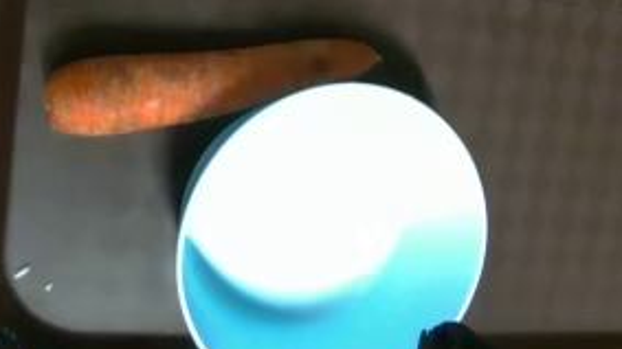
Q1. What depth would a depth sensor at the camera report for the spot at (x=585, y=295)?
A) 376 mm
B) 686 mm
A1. A

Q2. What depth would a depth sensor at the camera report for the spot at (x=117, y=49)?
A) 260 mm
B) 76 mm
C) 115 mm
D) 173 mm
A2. A

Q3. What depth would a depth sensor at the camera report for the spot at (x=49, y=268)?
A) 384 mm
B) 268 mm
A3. B

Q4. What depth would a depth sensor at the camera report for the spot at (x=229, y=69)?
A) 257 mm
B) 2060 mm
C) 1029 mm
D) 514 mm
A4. A

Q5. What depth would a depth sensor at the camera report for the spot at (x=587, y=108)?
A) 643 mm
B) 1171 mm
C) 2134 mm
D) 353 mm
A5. D

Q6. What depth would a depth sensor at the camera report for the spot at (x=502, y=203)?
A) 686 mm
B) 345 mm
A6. B

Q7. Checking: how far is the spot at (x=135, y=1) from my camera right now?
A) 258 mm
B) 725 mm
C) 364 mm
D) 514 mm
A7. A

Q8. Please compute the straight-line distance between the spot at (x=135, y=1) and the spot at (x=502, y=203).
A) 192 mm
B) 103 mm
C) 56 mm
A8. A

